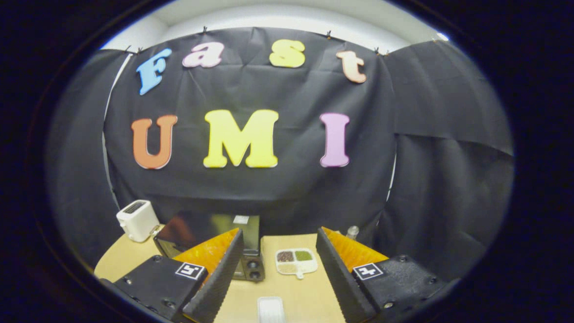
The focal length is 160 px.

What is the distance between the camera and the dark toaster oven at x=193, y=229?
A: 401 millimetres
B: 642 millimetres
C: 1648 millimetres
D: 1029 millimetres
A
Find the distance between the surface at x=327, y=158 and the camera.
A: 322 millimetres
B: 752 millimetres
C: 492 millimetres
B
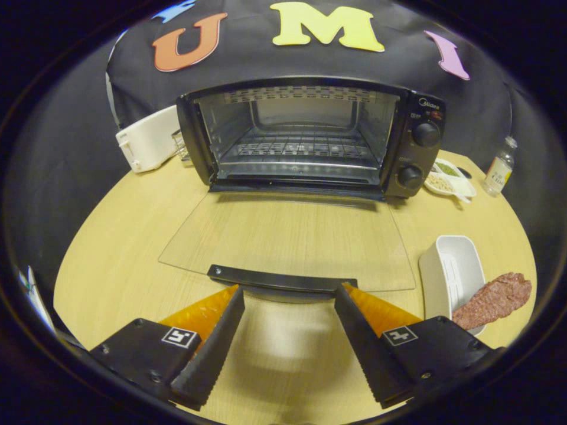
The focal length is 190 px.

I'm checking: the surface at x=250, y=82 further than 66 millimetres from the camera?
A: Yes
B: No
A
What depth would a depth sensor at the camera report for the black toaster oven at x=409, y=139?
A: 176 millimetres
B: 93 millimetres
A
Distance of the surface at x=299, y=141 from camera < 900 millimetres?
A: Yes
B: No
A
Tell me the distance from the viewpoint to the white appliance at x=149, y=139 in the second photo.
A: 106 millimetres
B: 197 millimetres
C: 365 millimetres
C
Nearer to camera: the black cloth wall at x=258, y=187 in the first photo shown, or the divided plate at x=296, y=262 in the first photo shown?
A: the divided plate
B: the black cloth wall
A
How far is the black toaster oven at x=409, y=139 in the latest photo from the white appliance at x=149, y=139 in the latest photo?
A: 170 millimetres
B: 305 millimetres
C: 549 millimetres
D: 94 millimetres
C
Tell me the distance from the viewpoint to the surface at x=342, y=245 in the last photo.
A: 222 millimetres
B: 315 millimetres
A
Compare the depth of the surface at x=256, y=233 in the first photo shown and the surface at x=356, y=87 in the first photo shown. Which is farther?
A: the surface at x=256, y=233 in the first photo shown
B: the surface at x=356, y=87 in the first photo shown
B
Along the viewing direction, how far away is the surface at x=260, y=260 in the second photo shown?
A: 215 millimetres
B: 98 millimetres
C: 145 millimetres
A
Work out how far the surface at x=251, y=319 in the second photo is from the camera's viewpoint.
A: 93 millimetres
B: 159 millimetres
B
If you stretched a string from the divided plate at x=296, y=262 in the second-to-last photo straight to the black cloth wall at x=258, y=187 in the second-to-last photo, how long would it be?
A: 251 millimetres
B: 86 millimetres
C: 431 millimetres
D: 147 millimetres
C
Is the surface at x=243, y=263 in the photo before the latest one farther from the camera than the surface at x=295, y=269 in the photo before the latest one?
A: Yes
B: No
B
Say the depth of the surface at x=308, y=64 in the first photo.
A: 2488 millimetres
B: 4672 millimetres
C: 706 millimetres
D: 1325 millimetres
C
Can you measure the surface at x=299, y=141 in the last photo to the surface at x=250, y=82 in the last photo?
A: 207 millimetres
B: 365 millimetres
A
